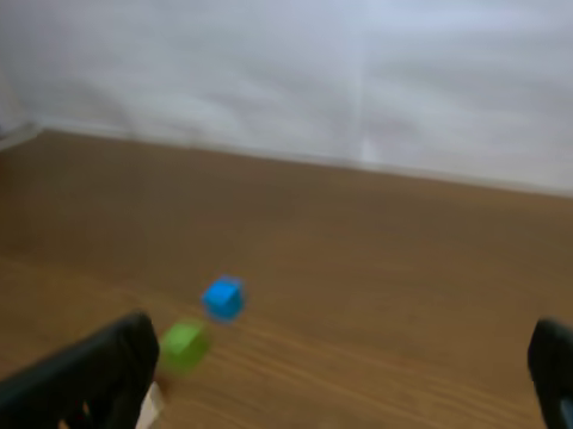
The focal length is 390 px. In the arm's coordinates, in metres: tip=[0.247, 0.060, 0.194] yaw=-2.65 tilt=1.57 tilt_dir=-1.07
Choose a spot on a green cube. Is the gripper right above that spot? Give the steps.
Green cube: at (184, 344)
Going straight down, the gripper lands: below the image
Error right in the image ≈ -0.138 m
Error up in the image ≈ 0.160 m
Image right, in the arm's axes = (cos(yaw), sin(yaw)) = (cos(-2.65), sin(-2.65)) = (-0.882, -0.472)
Image up, in the arm's axes = (-sin(yaw), cos(yaw)) = (0.472, -0.882)
Move = error right × image right + error up × image up = -0.138 × (-0.882, -0.472) + 0.160 × (0.472, -0.882) = (0.197, -0.076) m
Goal = tip + move = (0.247, 0.060) + (0.197, -0.076) = (0.444, -0.016) m
Distance to move = √(0.197² + (-0.076)²) = 0.211 m
Lined up (within 0.02 m)? 0.211 ≥ 0.02, so no
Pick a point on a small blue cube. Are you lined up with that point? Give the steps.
Small blue cube: at (221, 298)
Going straight down, the gripper lands: below the image
Error right in the image ≈ -0.124 m
Error up in the image ≈ 0.220 m
Image right, in the arm's axes = (cos(yaw), sin(yaw)) = (cos(-2.65), sin(-2.65)) = (-0.882, -0.472)
Image up, in the arm's axes = (-sin(yaw), cos(yaw)) = (0.472, -0.882)
Move = error right × image right + error up × image up = -0.124 × (-0.882, -0.472) + 0.220 × (0.472, -0.882) = (0.213, -0.136) m
Goal = tip + move = (0.247, 0.060) + (0.213, -0.136) = (0.460, -0.076) m
Distance to move = √(0.213² + (-0.136)²) = 0.253 m
Lined up (within 0.02 m)? 0.253 ≥ 0.02, so no
